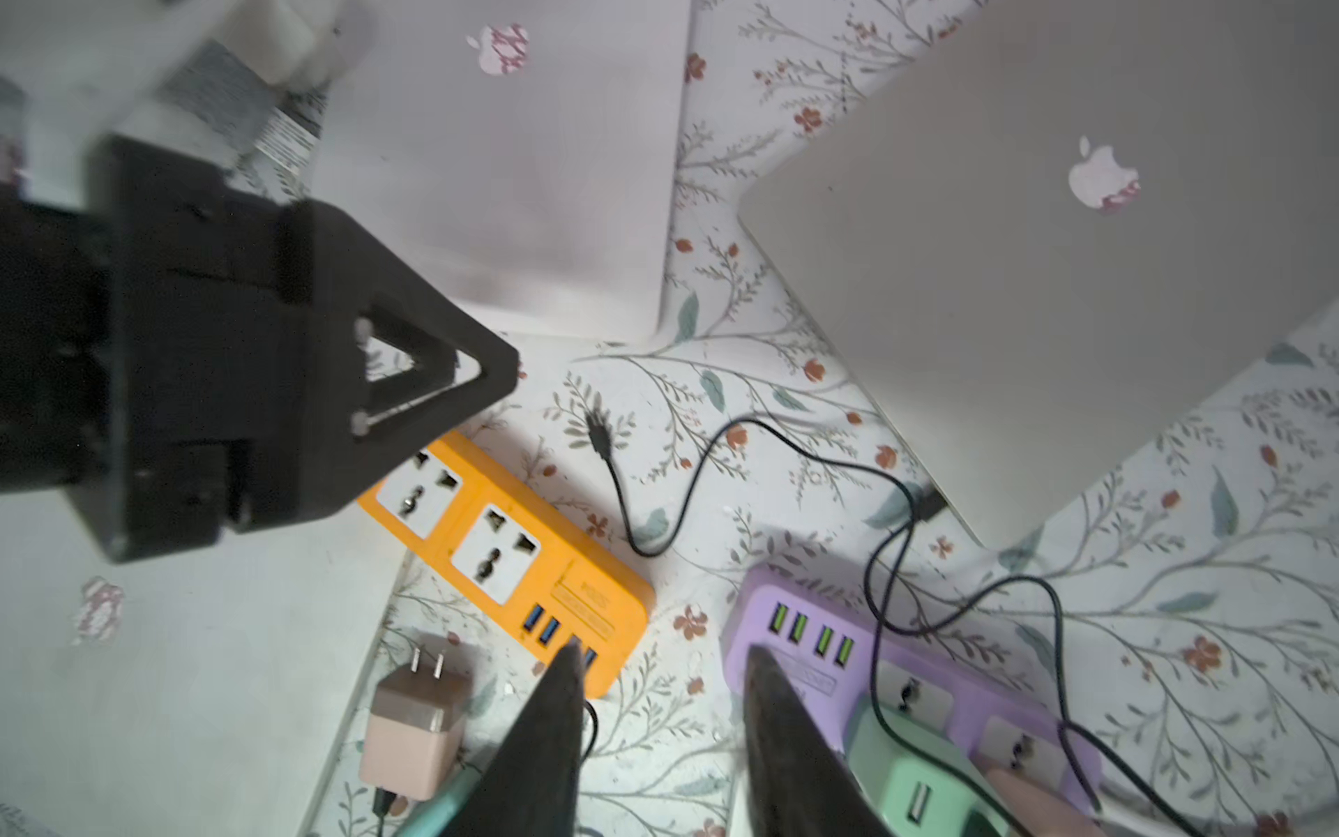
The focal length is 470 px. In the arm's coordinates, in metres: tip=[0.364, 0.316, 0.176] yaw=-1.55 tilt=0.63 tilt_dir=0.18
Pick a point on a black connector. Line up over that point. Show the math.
Black connector: at (931, 504)
Spot straight below the gripper: (699, 562)
Gap right in the picture ≈ 0.117 m
Gap up in the picture ≈ 0.030 m
Picture right, in the arm's axes = (cos(yaw), sin(yaw)) = (cos(-1.55), sin(-1.55)) = (0.021, -1.000)
Picture up, in the arm's axes = (-sin(yaw), cos(yaw)) = (1.000, 0.021)
Move = gap right * picture right + gap up * picture up = 0.117 * (0.021, -1.000) + 0.030 * (1.000, 0.021) = (0.032, -0.116) m
New position = tip + move = (0.364, 0.316) + (0.032, -0.116) = (0.396, 0.200) m
Length of the move = sqrt(0.032^2 + (-0.116)^2) = 0.120 m
Already lined up (within 0.02 m)? 0.120 >= 0.02, so no
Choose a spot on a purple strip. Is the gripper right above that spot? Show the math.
Purple strip: at (796, 600)
Spot straight below the gripper: (699, 562)
Gap right in the picture ≈ 0.046 m
Gap up in the picture ≈ -0.011 m
Picture right, in the arm's axes = (cos(yaw), sin(yaw)) = (cos(-1.55), sin(-1.55)) = (0.021, -1.000)
Picture up, in the arm's axes = (-sin(yaw), cos(yaw)) = (1.000, 0.021)
Move = gap right * picture right + gap up * picture up = 0.046 * (0.021, -1.000) + (-0.011) * (1.000, 0.021) = (-0.010, -0.046) m
New position = tip + move = (0.364, 0.316) + (-0.010, -0.046) = (0.354, 0.270) m
Length of the move = sqrt((-0.010)^2 + (-0.046)^2) = 0.047 m
Lined up (within 0.02 m)? 0.047 >= 0.02, so no
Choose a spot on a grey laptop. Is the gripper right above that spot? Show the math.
Grey laptop: at (1013, 304)
Spot straight below the gripper: (699, 562)
Gap right in the picture ≈ 0.161 m
Gap up in the picture ≈ 0.123 m
Picture right, in the arm's axes = (cos(yaw), sin(yaw)) = (cos(-1.55), sin(-1.55)) = (0.021, -1.000)
Picture up, in the arm's axes = (-sin(yaw), cos(yaw)) = (1.000, 0.021)
Move = gap right * picture right + gap up * picture up = 0.161 * (0.021, -1.000) + 0.123 * (1.000, 0.021) = (0.126, -0.158) m
New position = tip + move = (0.364, 0.316) + (0.126, -0.158) = (0.490, 0.158) m
Length of the move = sqrt(0.126^2 + (-0.158)^2) = 0.202 m
Lined up (within 0.02 m)? 0.202 >= 0.02, so no
